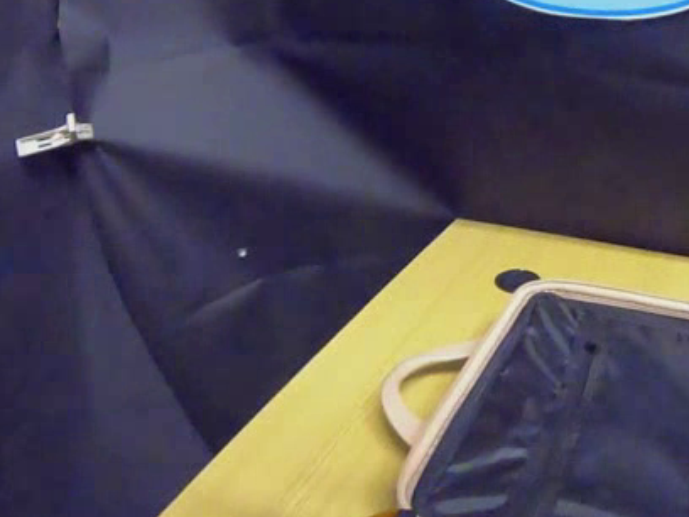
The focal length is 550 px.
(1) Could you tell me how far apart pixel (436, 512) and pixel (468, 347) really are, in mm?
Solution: Somewhere around 199 mm.
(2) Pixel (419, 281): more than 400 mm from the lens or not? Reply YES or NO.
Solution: YES
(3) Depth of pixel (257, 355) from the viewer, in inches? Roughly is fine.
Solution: The camera is 30 in from pixel (257, 355).
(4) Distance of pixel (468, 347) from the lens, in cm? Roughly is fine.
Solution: Close to 47 cm.
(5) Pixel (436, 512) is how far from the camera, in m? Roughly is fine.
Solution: The depth is 0.30 m.
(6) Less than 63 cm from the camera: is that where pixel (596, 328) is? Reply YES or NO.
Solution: YES
